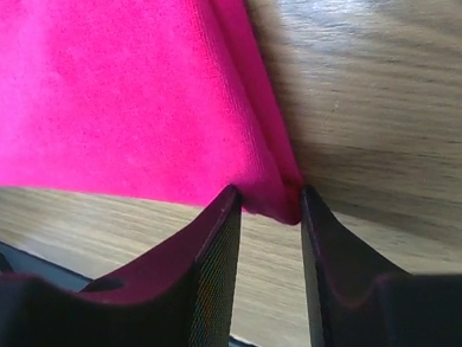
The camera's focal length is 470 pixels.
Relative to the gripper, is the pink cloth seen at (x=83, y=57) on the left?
yes
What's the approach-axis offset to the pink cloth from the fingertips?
Roughly 30mm ahead of the tips.
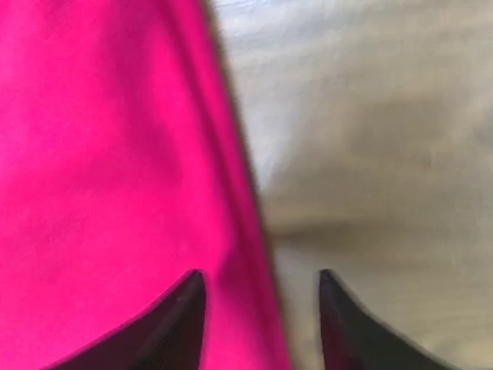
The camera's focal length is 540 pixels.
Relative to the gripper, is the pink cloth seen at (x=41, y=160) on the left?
yes
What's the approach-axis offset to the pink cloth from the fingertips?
Roughly 38mm ahead of the tips.
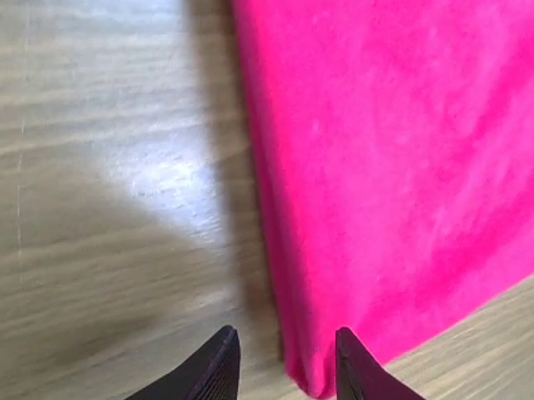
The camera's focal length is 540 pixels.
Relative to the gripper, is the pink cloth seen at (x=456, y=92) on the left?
no
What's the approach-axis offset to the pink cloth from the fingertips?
Roughly 89mm ahead of the tips.
